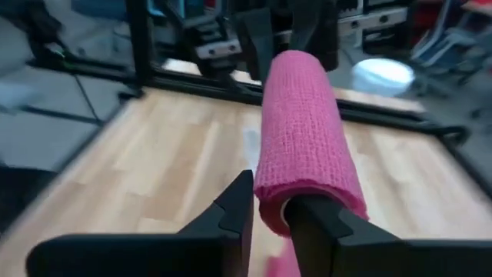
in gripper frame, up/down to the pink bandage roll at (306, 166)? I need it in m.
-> up 0.017 m
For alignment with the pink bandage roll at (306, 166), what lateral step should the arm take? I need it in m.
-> right 0.010 m
